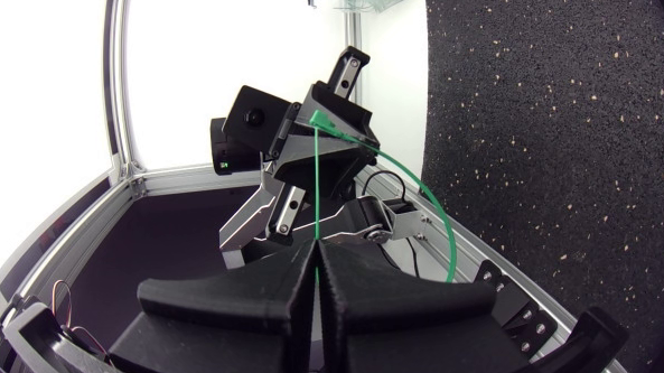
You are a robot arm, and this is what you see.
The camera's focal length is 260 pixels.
What distance is point (447, 150) from the camera at (millimeters)?

408

What depth would a depth sensor at the camera report for point (361, 204) (millimeters)?

454

Taking point (489, 187) as the closer one, how much farther is point (418, 12) (millimeters)?

85

